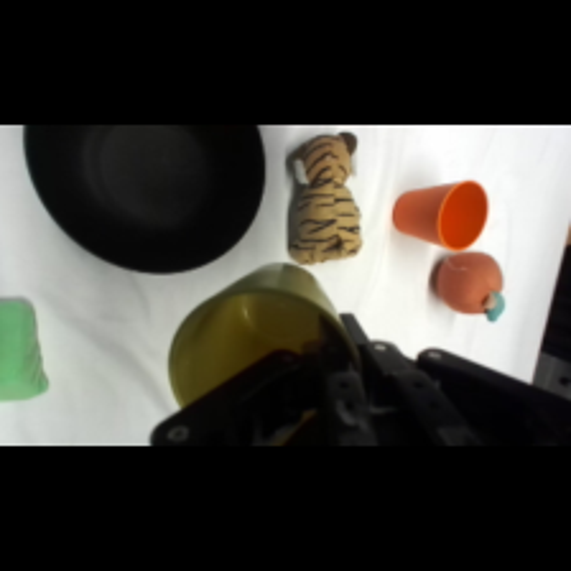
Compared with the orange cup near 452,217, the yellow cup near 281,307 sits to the left in the photo.
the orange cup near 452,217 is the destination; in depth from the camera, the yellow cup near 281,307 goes farther
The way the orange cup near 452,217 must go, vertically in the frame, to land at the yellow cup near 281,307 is down.
